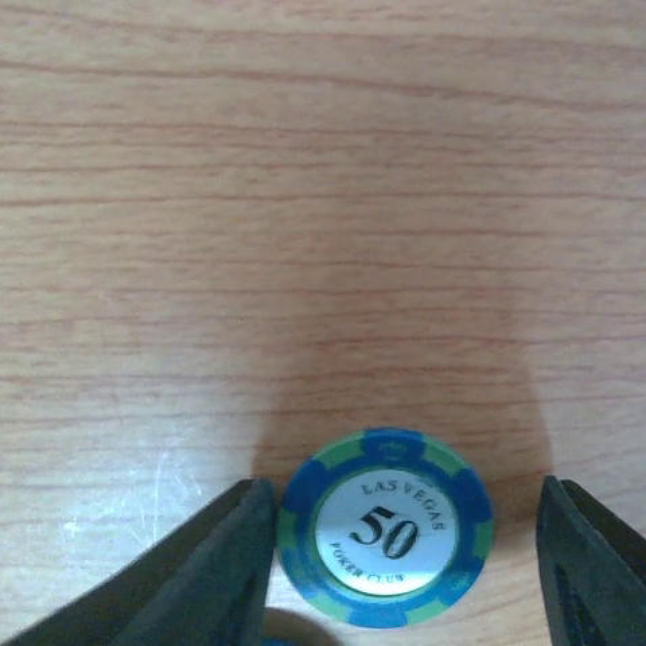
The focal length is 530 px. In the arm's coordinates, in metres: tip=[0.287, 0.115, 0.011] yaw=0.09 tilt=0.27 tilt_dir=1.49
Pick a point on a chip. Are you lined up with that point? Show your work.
Chip: pixel (386, 525)
Where the gripper would land: (406, 509)
Gap right in the picture: about -0.003 m
Gap up in the picture: about -0.003 m
Picture right, in the arm's axes = (cos(yaw), sin(yaw)) = (cos(0.09), sin(0.09)) = (0.996, 0.090)
Picture up, in the arm's axes = (-sin(yaw), cos(yaw)) = (-0.090, 0.996)
Move = gap right * picture right + gap up * picture up = -0.003 * (0.996, 0.090) + (-0.003) * (-0.090, 0.996) = (-0.003, -0.003) m
Goal = tip + move = (0.287, 0.115) + (-0.003, -0.003) = (0.284, 0.112) m
Distance to move = sqrt((-0.003)^2 + (-0.003)^2) = 0.004 m
Lined up (within 0.02 m)? 0.004 < 0.02, so yes
